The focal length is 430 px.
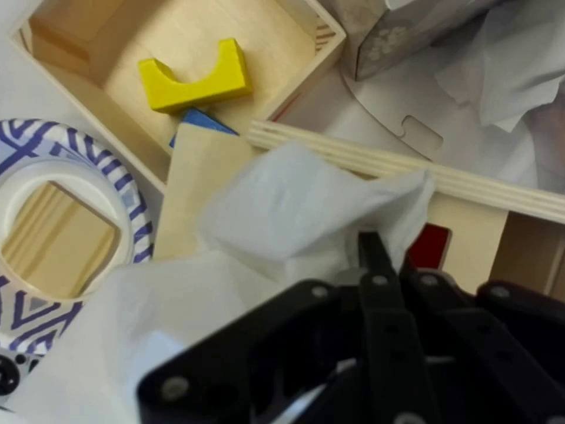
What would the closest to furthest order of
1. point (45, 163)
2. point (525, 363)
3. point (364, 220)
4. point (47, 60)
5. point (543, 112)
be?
point (525, 363) → point (364, 220) → point (47, 60) → point (543, 112) → point (45, 163)

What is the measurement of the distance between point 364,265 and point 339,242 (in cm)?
2.0

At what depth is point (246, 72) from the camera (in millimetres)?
277

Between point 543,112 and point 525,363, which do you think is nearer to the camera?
point 525,363

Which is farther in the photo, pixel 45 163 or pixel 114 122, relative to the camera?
pixel 45 163

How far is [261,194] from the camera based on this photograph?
0.530ft

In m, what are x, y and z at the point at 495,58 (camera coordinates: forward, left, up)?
(0.244, -0.123, 0.089)

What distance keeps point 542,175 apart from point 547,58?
0.084 meters

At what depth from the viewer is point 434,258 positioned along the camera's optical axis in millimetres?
162

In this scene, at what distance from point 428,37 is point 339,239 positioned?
0.152 metres

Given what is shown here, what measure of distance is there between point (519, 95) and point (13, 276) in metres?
0.344

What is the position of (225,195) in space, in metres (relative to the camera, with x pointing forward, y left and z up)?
(0.166, 0.022, 0.006)

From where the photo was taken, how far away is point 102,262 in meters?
0.305

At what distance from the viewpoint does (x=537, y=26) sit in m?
0.234

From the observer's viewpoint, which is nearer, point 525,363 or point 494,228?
point 525,363

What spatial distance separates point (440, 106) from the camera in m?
0.280

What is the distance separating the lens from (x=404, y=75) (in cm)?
27.9

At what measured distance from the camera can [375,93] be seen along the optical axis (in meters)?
0.282

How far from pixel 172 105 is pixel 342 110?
109mm

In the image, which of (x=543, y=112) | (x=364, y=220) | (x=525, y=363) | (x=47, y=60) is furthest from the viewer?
(x=543, y=112)

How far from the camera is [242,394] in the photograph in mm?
87

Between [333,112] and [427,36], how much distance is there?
0.244 ft

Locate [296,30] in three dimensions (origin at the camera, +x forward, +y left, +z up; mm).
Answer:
(280, -9, 118)
